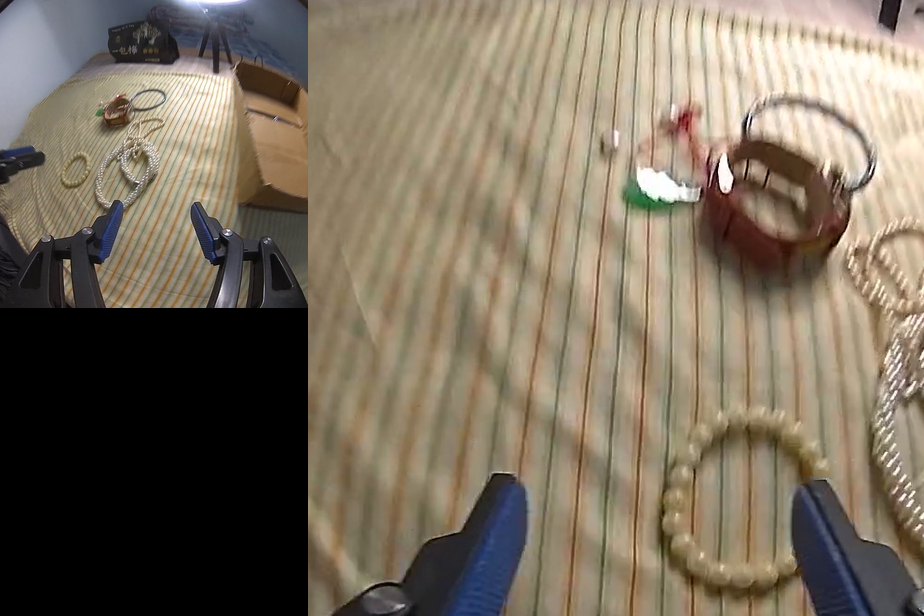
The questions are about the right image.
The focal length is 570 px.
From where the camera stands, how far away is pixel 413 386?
0.18m

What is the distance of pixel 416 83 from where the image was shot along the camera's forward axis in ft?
0.85

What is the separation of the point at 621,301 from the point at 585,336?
19 millimetres

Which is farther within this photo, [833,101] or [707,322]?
[833,101]

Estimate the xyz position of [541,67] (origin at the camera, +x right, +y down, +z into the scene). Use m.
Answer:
(-0.039, -0.123, 0.275)

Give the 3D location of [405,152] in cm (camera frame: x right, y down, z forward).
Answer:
(-9.1, -6.8, 23.3)

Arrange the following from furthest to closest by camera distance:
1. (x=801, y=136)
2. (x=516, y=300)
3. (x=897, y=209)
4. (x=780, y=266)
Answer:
(x=801, y=136) → (x=897, y=209) → (x=780, y=266) → (x=516, y=300)

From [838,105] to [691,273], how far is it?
15.8 centimetres

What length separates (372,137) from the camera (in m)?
0.23

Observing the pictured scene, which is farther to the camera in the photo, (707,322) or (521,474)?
(707,322)

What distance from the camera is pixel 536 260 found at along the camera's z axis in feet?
0.70

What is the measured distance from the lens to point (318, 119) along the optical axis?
238 millimetres

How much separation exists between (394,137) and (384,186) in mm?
30

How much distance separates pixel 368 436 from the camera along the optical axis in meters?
0.17

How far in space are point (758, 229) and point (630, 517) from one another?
0.12 m

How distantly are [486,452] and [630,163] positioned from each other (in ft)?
0.46

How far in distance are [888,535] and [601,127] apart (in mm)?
209

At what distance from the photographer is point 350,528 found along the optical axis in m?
0.15

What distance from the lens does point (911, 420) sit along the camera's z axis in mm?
196

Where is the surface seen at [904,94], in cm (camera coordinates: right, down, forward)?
(17.7, -13.7, 31.1)

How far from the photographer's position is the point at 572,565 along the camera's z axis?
0.16 metres

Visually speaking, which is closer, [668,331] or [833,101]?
[668,331]

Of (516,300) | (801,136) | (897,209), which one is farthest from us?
(801,136)
